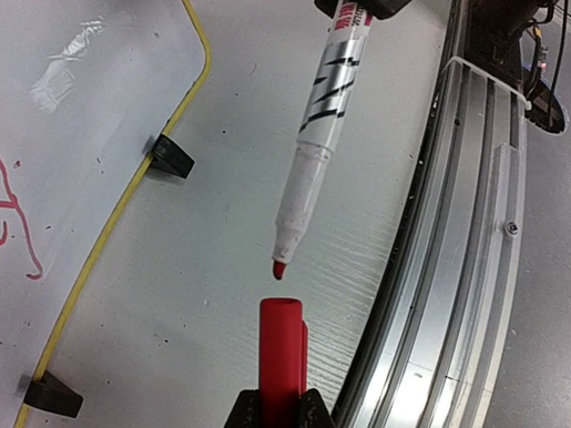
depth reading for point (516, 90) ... 33.7 cm.
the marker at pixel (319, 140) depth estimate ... 8.9 cm.
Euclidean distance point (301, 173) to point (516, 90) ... 36.8 cm.
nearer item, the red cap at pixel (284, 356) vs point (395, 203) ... The red cap at pixel (284, 356).
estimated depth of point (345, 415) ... 19.5 cm.
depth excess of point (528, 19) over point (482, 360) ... 10.8 cm.
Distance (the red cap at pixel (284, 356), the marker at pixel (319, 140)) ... 5.4 cm.
